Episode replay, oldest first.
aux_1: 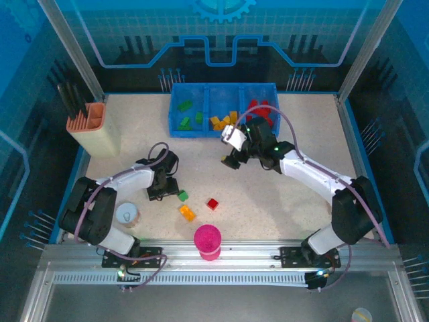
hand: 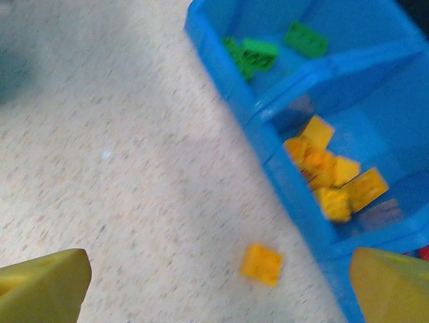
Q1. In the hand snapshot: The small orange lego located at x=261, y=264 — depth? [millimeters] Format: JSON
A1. {"result_mm": 246}

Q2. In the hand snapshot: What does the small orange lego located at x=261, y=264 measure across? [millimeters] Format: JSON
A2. {"result_mm": 37}

